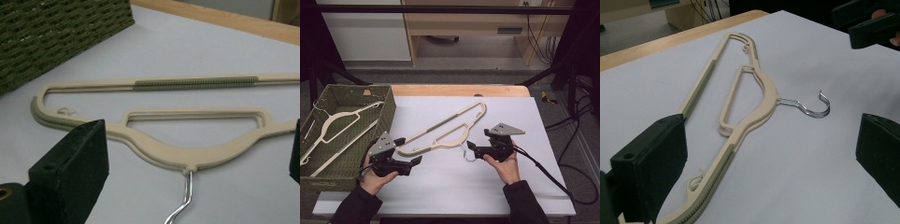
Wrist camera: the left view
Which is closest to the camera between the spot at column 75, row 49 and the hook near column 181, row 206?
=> the hook near column 181, row 206
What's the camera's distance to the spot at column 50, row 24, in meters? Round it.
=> roughly 0.37 meters
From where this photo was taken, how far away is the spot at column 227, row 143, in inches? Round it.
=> roughly 9 inches
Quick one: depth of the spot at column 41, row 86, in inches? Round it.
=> roughly 14 inches
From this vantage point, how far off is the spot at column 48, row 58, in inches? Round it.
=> roughly 15 inches
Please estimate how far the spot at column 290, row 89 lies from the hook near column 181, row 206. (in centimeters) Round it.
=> roughly 19 centimeters
